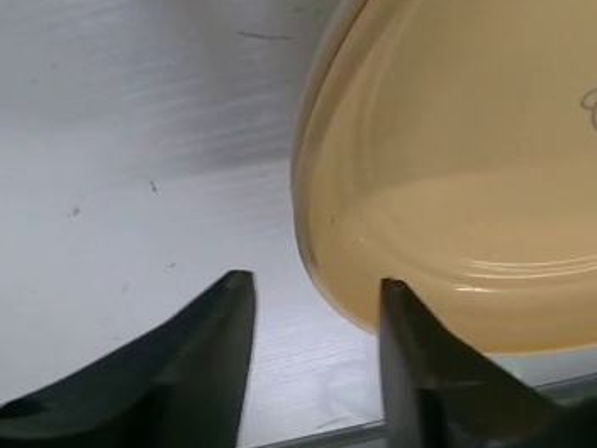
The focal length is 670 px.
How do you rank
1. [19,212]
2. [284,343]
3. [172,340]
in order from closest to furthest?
1. [172,340]
2. [19,212]
3. [284,343]

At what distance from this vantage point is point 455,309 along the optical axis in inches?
8.20

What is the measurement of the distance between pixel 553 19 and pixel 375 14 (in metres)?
0.044

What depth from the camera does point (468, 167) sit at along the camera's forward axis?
16.9cm

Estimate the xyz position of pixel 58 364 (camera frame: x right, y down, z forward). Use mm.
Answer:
(-89, 52, 253)

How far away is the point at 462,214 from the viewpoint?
0.604 ft

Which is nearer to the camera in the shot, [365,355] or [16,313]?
[16,313]

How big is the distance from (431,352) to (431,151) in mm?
75

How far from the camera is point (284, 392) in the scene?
30.2cm

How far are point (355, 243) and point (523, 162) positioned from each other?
0.160 ft

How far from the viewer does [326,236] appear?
0.161 metres

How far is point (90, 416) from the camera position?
73mm

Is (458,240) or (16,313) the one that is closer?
(458,240)

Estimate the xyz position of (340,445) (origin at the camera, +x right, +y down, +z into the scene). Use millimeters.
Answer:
(23, 121, 365)

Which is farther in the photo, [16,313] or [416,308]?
[16,313]

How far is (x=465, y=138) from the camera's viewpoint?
160 millimetres

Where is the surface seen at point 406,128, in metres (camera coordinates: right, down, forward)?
(0.025, -0.022, 0.153)

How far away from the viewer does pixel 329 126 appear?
0.137 m

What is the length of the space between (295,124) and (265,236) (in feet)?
0.154

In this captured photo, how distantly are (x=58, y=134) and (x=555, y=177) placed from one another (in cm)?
13.0

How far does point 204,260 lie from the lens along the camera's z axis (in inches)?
8.44

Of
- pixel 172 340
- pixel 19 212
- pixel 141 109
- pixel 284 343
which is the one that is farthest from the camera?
pixel 284 343

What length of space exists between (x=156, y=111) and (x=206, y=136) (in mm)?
15
